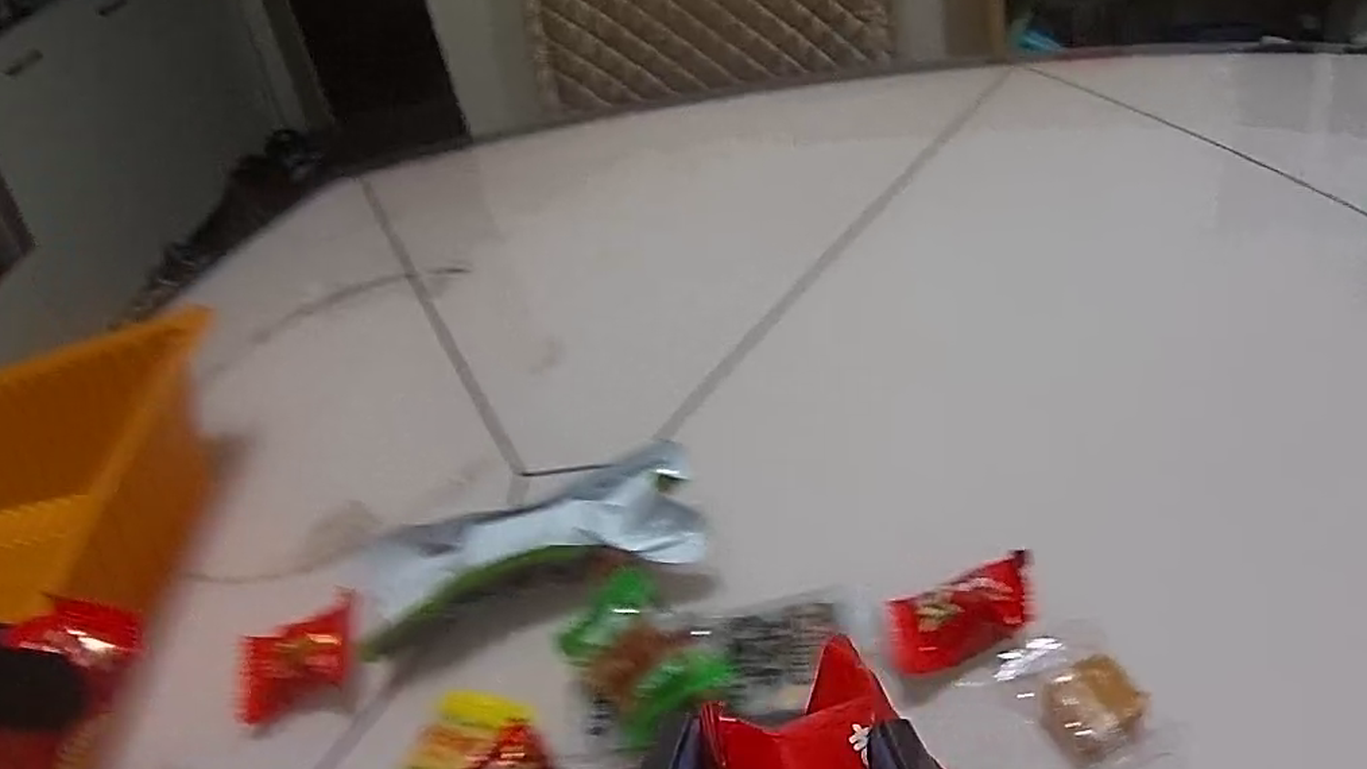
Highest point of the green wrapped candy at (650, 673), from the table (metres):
0.040
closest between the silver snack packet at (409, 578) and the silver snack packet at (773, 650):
silver snack packet at (773, 650)
